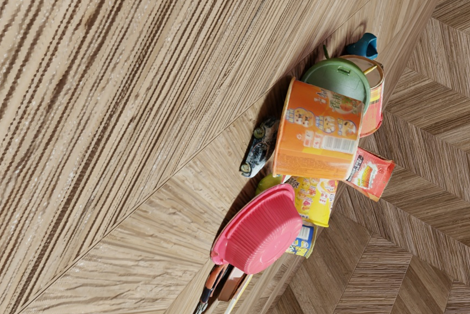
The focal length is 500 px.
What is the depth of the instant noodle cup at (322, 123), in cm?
74.3
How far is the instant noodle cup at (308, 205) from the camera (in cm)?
114.5
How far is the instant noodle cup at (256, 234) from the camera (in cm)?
88.1
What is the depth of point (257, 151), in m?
0.721
